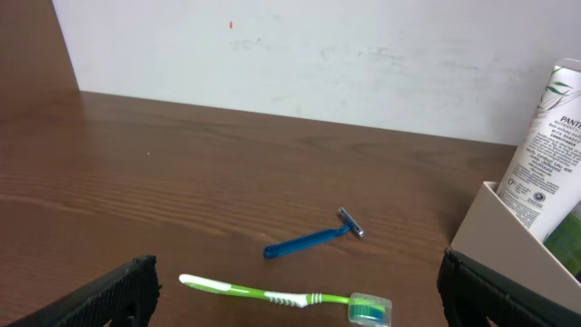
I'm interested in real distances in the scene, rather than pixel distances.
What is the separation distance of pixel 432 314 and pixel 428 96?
0.42 metres

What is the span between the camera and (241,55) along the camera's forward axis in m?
0.57

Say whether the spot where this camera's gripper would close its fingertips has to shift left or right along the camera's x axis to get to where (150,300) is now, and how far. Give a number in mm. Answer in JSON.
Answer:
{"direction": "left", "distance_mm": 45}

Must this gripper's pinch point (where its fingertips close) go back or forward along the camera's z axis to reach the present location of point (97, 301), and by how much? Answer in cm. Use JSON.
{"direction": "back", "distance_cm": 2.5}

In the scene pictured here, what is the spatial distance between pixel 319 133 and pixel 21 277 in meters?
0.45

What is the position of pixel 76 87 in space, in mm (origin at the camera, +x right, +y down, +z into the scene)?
(-481, -172, 653)

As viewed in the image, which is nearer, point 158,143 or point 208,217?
point 208,217

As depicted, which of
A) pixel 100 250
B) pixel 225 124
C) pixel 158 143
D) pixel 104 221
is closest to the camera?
pixel 100 250

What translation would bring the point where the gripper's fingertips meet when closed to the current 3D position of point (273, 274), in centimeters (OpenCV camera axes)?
(-1.7, 7.4, 19.2)

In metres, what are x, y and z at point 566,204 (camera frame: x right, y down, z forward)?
(0.222, 0.033, 0.235)

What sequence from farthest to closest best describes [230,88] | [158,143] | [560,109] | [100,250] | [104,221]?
[230,88] > [158,143] > [104,221] > [100,250] > [560,109]

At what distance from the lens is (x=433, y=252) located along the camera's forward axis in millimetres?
328

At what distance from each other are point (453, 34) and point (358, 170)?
0.29m

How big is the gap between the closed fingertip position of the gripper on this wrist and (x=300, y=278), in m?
0.21

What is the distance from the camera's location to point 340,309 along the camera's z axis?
0.26 meters

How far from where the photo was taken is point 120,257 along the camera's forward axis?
11.44 inches

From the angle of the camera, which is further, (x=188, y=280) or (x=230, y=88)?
(x=230, y=88)

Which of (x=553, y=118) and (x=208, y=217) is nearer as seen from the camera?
(x=553, y=118)

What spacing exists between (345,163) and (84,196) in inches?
14.37

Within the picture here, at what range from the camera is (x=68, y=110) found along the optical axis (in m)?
0.57

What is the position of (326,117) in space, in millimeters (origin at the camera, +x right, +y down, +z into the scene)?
(72, -97, 613)

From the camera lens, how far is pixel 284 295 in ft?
0.85

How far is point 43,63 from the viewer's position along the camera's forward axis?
22.41 inches

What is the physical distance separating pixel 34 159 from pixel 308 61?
0.47 metres

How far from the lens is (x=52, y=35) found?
57.6 cm

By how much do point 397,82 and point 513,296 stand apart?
54.7cm

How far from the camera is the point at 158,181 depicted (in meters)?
0.40
